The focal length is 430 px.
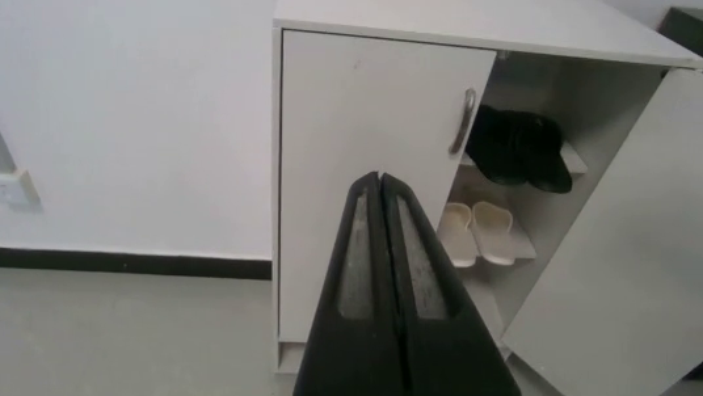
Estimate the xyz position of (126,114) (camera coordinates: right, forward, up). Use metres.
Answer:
(-0.452, 0.851, 0.167)

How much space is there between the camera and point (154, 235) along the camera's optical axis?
1.060m

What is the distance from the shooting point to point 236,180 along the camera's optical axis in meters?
0.967

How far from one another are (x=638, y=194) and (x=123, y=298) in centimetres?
113.0

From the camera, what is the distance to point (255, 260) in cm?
112.7

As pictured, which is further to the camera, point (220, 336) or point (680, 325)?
point (220, 336)

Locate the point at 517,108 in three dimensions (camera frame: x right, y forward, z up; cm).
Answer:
(33.8, 88.0, 18.4)

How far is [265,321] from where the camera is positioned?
1077 mm

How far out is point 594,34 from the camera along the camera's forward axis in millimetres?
561

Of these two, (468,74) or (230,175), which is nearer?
(468,74)

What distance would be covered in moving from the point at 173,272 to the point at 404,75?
884 mm

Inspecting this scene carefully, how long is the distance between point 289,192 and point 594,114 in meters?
0.522

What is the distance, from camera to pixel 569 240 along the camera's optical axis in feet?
2.439

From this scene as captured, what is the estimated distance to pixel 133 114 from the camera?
85.2 centimetres

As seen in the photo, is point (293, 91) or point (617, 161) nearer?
point (293, 91)

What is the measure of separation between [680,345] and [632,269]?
0.136 metres

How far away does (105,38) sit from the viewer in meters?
0.757
